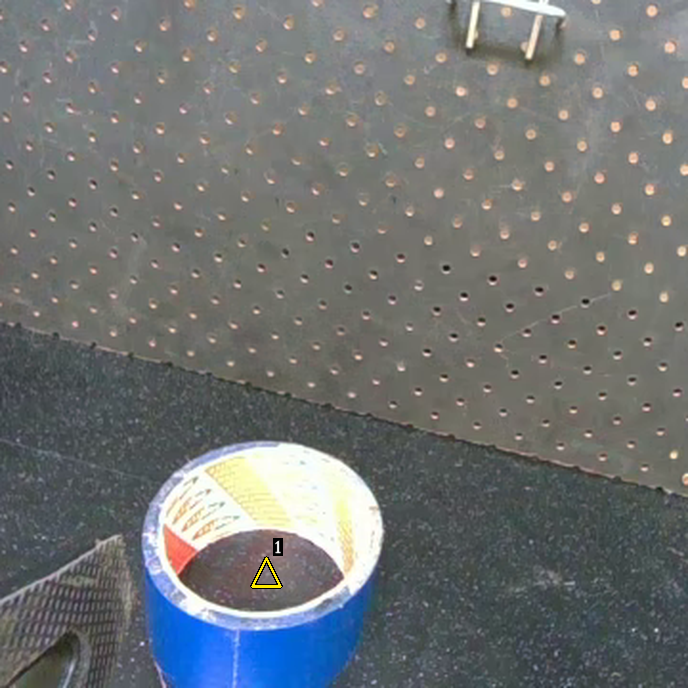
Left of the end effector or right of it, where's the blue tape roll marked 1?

left

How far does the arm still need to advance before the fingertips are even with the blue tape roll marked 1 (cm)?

12.1 cm

